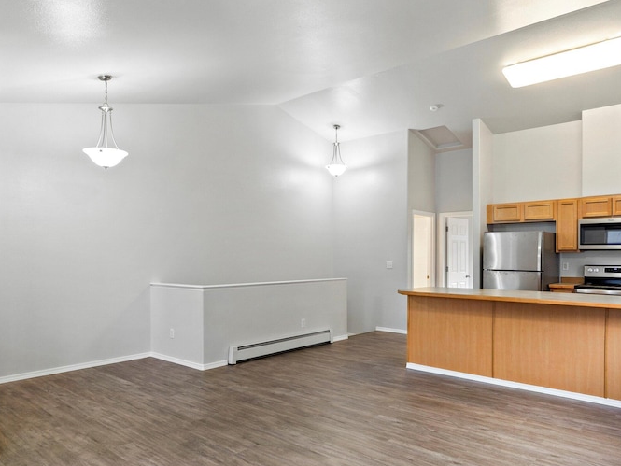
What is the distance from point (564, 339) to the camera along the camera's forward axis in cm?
394

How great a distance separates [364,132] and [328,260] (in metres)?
2.18

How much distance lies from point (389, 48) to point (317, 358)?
3.44 meters

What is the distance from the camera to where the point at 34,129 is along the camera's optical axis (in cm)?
498

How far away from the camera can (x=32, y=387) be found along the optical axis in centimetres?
445

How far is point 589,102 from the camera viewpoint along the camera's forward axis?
579 cm

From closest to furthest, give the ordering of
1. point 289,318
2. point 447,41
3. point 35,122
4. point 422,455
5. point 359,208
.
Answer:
1. point 422,455
2. point 447,41
3. point 35,122
4. point 289,318
5. point 359,208

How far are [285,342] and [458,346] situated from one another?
7.27 ft

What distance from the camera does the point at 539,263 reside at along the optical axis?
5873 millimetres

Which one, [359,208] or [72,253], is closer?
[72,253]

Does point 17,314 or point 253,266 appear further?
point 253,266

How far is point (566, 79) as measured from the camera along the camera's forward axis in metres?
5.41

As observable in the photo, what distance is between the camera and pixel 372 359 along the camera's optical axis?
5.47 metres

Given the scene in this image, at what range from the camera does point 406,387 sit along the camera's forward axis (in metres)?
4.28

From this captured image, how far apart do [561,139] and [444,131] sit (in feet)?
5.48

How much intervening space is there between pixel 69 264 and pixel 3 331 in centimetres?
90

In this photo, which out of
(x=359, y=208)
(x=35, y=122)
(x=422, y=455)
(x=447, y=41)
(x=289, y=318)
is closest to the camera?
(x=422, y=455)

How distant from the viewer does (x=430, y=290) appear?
16.0 ft

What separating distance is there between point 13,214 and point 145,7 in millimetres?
2942

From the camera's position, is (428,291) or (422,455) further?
(428,291)

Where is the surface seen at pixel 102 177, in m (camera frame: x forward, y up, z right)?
(5.48, 0.62, -2.37)

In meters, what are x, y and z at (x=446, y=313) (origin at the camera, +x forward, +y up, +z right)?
(4.70, -0.81, 1.37)

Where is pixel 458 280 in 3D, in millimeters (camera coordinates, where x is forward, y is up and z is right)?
(7793, -798, 2449)
